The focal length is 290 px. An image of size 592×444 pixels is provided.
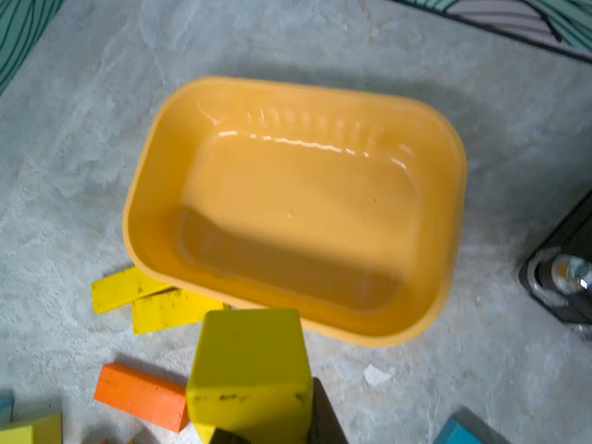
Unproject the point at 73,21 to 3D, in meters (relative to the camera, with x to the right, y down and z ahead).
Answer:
(-0.288, -0.241, 0.357)

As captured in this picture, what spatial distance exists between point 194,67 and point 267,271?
0.229 metres

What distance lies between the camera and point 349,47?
1.019 feet

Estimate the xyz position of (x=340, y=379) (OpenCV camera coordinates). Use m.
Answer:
(0.035, 0.119, 0.242)

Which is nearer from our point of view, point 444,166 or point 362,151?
point 444,166

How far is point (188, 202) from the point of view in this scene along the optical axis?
284mm

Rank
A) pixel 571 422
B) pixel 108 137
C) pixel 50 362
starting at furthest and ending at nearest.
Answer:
pixel 108 137, pixel 50 362, pixel 571 422

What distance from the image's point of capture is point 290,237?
10.49 inches

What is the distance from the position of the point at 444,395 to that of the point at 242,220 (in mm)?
209

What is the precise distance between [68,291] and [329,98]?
0.997 feet

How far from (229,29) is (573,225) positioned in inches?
13.87

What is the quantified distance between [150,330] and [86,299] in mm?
84

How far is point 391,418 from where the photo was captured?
23.4cm

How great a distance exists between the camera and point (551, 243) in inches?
8.89

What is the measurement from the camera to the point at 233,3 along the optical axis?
0.337 metres

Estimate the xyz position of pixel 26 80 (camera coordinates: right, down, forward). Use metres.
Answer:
(-0.342, -0.168, 0.344)

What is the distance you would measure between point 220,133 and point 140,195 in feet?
0.332

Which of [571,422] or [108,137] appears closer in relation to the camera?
[571,422]

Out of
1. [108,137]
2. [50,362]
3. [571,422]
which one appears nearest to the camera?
[571,422]

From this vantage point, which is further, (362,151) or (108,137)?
(108,137)

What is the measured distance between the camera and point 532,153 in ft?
0.890

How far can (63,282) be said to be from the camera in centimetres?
27.9

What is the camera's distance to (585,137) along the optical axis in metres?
0.271
